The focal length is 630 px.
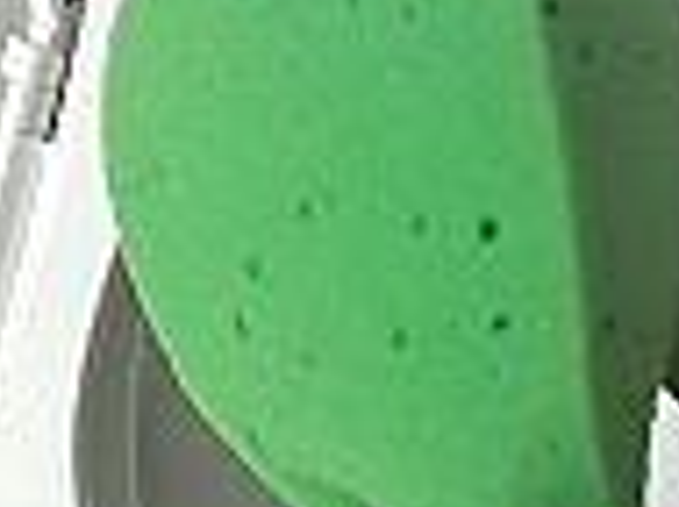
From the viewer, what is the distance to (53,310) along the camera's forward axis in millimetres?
303

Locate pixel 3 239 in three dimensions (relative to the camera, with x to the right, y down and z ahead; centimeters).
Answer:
(-16.3, -0.7, 32.1)

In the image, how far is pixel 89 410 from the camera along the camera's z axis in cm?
30.4

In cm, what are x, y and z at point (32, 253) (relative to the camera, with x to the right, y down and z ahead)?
(-14.9, 0.0, 31.8)

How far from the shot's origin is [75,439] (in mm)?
295

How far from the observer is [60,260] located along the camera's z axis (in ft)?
0.977

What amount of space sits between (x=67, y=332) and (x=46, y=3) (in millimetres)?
159

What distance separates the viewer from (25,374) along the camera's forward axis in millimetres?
313

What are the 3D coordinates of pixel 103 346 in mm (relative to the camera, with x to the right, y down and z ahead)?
(-109, 43, 300)

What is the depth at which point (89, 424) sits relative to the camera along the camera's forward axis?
30.4cm

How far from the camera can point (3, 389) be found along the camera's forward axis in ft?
1.051

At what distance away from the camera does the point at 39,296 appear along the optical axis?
1.015 feet

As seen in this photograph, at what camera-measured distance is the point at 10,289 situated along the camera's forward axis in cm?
32.3
